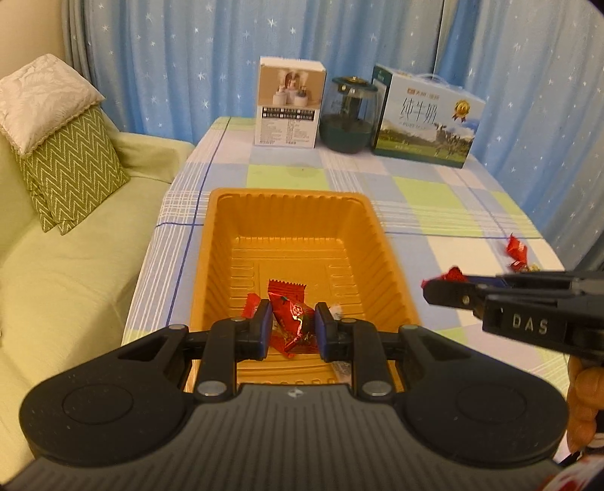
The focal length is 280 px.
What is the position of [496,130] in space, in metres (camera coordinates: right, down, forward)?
(0.669, -0.363, 0.713)

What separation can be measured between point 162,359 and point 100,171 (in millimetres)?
1087

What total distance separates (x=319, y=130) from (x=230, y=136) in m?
0.21

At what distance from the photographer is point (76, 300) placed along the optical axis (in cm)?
60.8

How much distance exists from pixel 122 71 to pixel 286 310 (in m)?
1.30

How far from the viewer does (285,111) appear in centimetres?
54.7

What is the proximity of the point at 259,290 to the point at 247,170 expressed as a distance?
270 mm

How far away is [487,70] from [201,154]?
0.86 metres

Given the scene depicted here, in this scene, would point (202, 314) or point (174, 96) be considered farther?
point (174, 96)

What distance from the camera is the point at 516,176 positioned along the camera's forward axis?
0.79 metres

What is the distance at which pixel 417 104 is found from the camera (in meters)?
0.54

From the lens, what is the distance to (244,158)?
550 millimetres

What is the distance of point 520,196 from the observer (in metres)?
0.82

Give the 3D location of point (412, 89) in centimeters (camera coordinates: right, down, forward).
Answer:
(25.5, -32.6, 51.7)

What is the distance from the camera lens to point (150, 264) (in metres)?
0.34

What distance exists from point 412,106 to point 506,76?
18.07 inches

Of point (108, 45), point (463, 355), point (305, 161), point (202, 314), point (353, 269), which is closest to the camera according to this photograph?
point (463, 355)

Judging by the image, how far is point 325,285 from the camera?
0.35 meters

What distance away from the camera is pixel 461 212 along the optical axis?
507 mm

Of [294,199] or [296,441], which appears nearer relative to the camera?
[296,441]

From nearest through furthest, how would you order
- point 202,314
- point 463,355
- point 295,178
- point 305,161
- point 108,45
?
point 463,355, point 202,314, point 295,178, point 305,161, point 108,45

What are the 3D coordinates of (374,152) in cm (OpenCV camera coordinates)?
(18.5, -20.4, 62.1)

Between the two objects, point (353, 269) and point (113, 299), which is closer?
point (353, 269)
